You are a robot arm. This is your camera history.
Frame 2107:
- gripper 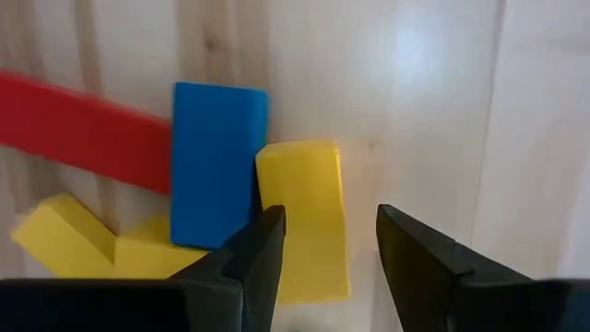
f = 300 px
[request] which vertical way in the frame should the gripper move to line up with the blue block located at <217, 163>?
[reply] Up.
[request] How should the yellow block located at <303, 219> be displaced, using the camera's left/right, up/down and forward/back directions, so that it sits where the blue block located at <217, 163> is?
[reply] Left: 1.2 in, then up: 0.8 in, then back: 0.1 in.
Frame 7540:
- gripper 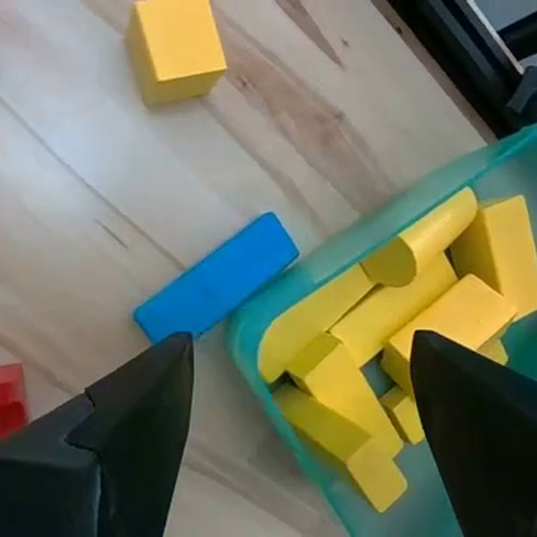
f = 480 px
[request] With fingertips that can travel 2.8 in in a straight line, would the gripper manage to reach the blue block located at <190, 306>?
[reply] No.
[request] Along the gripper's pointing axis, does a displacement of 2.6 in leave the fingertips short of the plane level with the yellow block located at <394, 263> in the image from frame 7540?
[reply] Yes.
